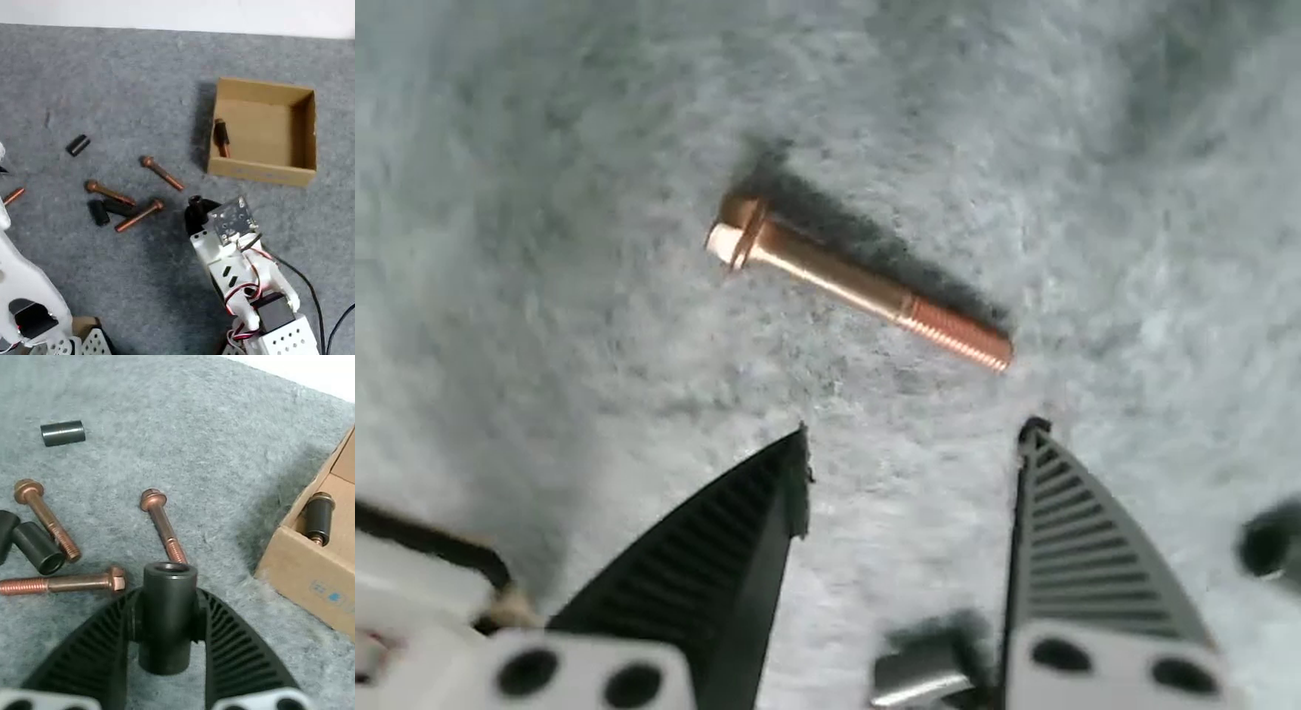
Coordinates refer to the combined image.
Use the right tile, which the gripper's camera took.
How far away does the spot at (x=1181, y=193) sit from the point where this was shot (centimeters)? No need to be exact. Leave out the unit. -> 14
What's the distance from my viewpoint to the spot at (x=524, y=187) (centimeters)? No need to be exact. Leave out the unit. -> 16
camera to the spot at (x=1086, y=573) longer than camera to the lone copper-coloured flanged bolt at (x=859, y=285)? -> No.
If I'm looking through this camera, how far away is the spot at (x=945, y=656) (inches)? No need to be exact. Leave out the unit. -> 8
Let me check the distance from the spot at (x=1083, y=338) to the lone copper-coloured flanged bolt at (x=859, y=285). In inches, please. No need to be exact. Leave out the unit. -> 2
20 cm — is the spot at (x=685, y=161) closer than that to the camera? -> Yes.
